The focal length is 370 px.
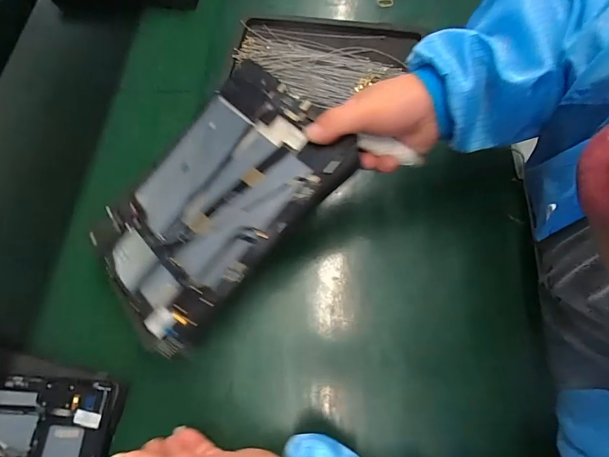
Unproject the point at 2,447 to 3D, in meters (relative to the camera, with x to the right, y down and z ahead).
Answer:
(-0.262, 0.190, 0.319)

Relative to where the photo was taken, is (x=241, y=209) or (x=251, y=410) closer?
(x=241, y=209)

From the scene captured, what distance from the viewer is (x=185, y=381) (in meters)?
0.356

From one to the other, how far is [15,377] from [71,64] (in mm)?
483

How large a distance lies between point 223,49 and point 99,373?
42.1cm

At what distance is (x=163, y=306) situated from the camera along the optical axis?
319mm

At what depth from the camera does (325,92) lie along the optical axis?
0.443 meters

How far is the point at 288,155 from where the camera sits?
314mm

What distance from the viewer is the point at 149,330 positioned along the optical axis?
31.7 centimetres

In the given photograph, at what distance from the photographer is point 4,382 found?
339 mm

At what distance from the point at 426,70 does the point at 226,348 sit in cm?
31.2

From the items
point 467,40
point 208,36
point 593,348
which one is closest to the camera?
point 593,348

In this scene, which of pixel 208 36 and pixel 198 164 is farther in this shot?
pixel 208 36

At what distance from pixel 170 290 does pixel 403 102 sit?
9.78 inches

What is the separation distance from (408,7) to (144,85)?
0.378m

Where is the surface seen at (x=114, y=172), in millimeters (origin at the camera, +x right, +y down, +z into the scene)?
(-265, -78, 511)

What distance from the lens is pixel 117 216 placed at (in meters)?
0.360

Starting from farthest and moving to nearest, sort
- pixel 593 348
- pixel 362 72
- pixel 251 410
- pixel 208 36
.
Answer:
pixel 208 36 → pixel 362 72 → pixel 251 410 → pixel 593 348

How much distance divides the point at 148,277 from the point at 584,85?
372mm

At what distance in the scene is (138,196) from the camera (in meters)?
0.364

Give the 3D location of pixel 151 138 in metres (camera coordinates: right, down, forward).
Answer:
(-0.210, -0.125, 0.505)

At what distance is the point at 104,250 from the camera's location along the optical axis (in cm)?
35.5

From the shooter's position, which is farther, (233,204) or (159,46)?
(159,46)
